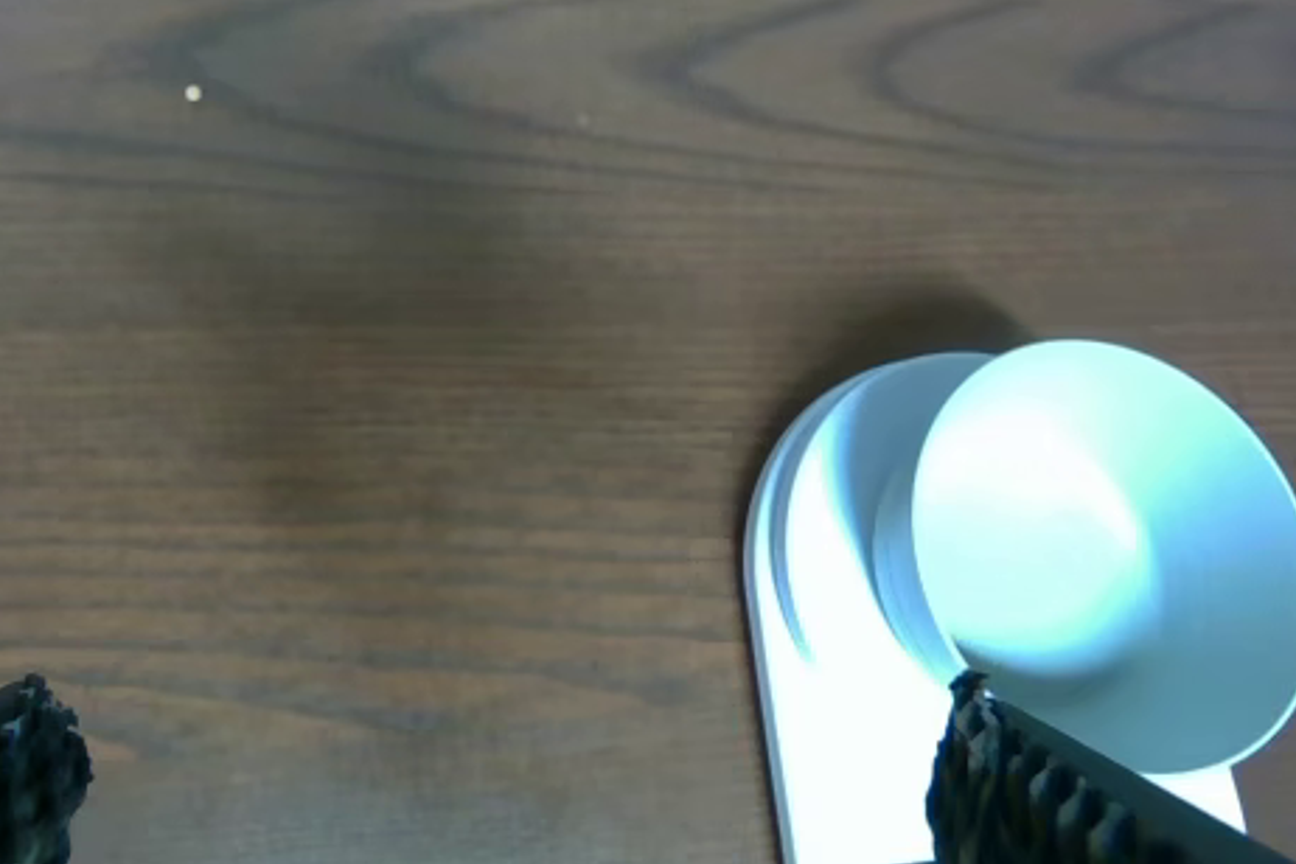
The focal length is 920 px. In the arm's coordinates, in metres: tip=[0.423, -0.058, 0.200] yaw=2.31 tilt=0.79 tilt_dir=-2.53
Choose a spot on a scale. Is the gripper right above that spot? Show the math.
Scale: at (854, 702)
Spot straight below the gripper: (425, 742)
Error right in the image: about 0.130 m
Error up in the image: about 0.014 m
Image right, in the arm's axes = (cos(yaw), sin(yaw)) = (cos(2.31), sin(2.31)) = (-0.674, 0.739)
Image up, in the arm's axes = (-sin(yaw), cos(yaw)) = (-0.739, -0.674)
Move = error right * image right + error up * image up = 0.130 * (-0.674, 0.739) + 0.014 * (-0.739, -0.674) = (-0.098, 0.087) m
New position = tip + move = (0.423, -0.058) + (-0.098, 0.087) = (0.325, 0.029) m
Distance to move = sqrt((-0.098)^2 + 0.087^2) = 0.131 m
Lined up (within 0.02 m)? 0.131 >= 0.02, so no
